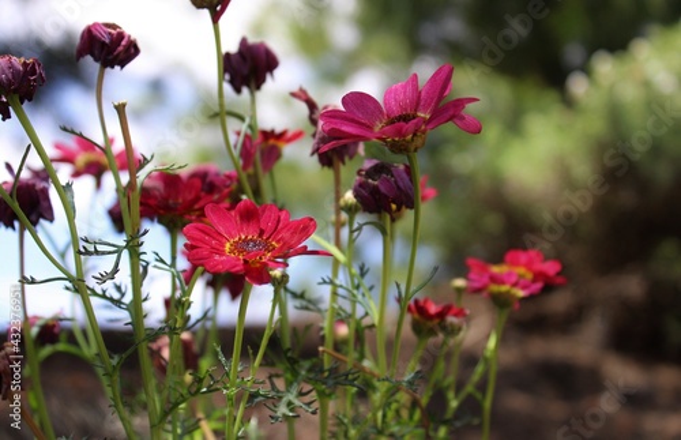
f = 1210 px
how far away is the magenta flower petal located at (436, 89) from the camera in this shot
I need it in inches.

I'd say 15.6 in.

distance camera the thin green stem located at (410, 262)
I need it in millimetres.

Roughly 401 mm.

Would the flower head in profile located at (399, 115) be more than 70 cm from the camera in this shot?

No

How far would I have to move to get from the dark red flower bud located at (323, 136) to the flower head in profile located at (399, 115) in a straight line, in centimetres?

The distance is about 5.3 cm.

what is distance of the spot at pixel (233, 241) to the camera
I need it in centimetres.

Somewhere near 40.5 cm.

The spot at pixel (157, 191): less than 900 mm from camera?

Yes

